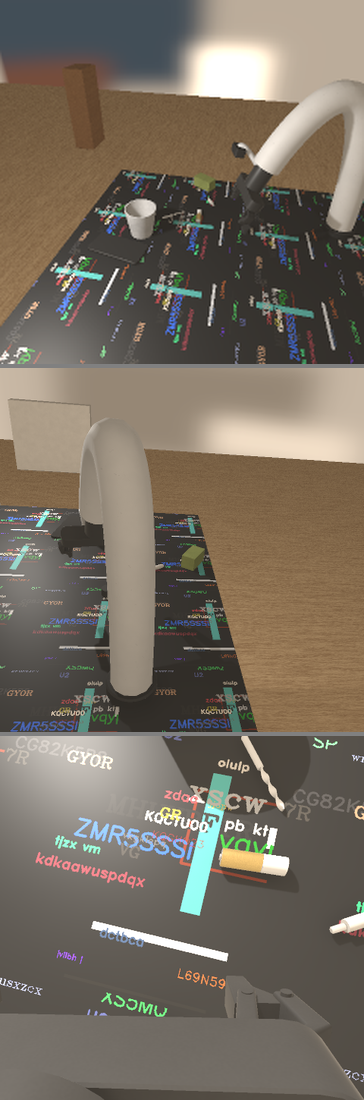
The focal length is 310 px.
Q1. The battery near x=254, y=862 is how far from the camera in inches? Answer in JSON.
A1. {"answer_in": 9.4}

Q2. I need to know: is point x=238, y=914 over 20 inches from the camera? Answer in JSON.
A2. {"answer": false}

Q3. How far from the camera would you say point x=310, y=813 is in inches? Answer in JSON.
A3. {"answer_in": 10.2}

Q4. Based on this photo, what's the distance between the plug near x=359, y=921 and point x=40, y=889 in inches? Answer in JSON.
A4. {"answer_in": 9.6}

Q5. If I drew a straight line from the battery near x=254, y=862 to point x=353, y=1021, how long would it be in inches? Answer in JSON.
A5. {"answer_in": 5.3}

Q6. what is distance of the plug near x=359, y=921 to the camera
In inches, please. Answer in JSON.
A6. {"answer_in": 9.2}

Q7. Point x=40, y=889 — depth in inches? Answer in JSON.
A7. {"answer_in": 9.8}

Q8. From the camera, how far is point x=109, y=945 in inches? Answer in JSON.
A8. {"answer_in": 9.5}

